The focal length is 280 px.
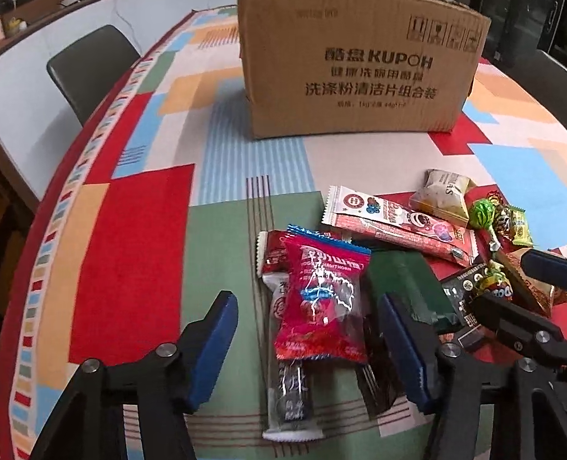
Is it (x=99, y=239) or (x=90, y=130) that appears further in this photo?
(x=90, y=130)

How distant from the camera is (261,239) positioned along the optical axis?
0.631 ft

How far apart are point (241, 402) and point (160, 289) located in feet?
0.31

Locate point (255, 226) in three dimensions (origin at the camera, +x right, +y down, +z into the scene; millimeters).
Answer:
(-21, -2, 207)

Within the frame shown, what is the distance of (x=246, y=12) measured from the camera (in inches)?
6.23

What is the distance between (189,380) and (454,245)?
0.614ft

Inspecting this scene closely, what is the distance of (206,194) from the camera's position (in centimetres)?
22.9

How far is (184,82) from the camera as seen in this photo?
1.225 feet

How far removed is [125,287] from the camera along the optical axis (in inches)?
7.12

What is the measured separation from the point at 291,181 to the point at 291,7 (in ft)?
0.47

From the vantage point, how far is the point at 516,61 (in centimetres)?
97.3

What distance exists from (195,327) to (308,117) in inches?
8.48

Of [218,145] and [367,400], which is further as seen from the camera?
[218,145]

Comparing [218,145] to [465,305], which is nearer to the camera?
[465,305]

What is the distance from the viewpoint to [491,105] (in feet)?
1.07

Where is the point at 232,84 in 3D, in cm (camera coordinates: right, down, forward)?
(-7.5, -20.5, 35.3)

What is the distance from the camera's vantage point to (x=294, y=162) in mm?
246
